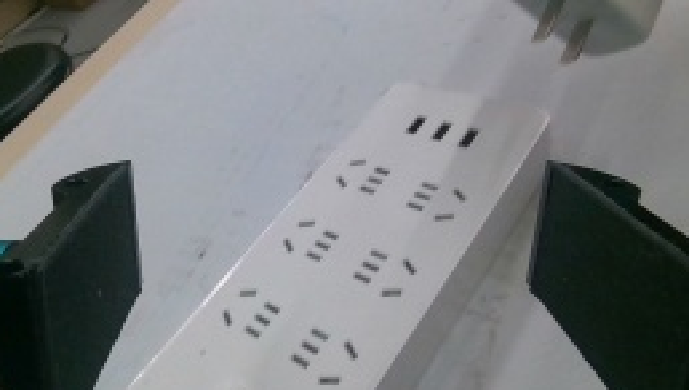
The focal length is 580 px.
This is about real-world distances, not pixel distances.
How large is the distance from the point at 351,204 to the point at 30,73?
102.8cm

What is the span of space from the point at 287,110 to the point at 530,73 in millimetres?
148

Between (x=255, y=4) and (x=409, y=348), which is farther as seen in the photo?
(x=255, y=4)

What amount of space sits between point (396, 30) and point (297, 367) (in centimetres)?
27.1

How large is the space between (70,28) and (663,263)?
101.71 inches

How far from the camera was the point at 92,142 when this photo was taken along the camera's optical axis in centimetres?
40.9

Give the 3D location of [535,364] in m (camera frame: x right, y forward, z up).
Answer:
(0.072, 0.229, -0.064)

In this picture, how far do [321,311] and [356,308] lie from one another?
0.045 feet

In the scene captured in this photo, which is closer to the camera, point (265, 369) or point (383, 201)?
point (265, 369)

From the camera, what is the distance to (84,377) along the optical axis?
0.080 meters

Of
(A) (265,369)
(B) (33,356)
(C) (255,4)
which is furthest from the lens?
(C) (255,4)

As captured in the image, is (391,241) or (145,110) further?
(145,110)

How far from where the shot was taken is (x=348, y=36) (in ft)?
1.392

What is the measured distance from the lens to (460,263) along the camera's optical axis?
0.772 ft

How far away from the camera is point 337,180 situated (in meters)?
0.279

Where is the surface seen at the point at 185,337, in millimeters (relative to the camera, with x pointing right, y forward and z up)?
(-66, 235, -59)

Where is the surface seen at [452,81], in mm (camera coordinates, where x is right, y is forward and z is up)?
(64, 358, 68)

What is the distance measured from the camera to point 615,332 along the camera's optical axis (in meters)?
0.089

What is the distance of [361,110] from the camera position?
0.360m

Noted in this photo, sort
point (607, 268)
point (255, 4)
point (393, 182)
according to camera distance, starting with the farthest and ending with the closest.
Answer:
point (255, 4)
point (393, 182)
point (607, 268)

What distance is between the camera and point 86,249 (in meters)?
0.083

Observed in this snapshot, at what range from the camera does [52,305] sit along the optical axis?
7.1 cm

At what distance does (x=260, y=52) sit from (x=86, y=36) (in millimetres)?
2044
